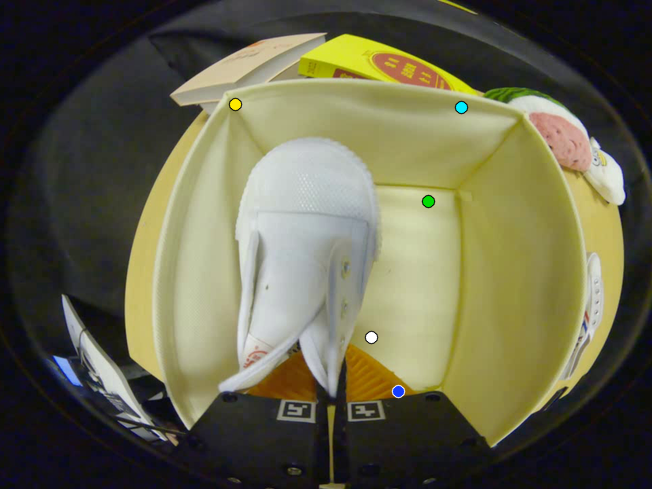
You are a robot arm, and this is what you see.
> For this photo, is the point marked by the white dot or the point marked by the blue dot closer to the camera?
the point marked by the blue dot
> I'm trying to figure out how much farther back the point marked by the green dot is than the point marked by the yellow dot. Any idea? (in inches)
4.8 inches
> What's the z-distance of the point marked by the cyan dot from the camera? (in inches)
3.5 inches
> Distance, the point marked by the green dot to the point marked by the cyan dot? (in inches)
5.8 inches
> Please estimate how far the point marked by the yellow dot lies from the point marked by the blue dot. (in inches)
7.9 inches
